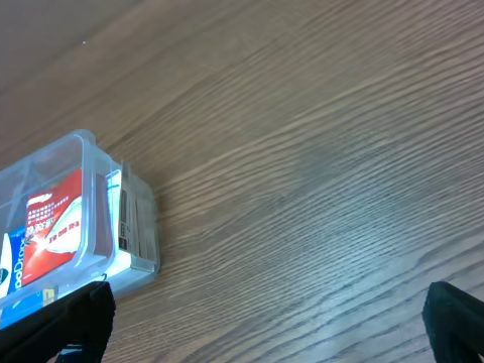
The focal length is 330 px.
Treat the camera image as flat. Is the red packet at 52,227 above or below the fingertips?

The red packet at 52,227 appears above the fingertips in the camera image.

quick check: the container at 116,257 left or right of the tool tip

Left!

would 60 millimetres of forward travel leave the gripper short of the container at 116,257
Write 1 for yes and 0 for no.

1

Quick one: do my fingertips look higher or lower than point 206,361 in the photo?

The fingertips are higher in the photo.

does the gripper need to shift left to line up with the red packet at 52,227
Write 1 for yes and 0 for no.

1

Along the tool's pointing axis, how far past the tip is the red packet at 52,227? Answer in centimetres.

17.1 centimetres more.

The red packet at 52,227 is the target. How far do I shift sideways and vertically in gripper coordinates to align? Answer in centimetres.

You'd move 18.8 centimetres left and 8.6 centimetres down.

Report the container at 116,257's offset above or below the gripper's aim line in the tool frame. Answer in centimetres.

It's 9.9 centimetres down.

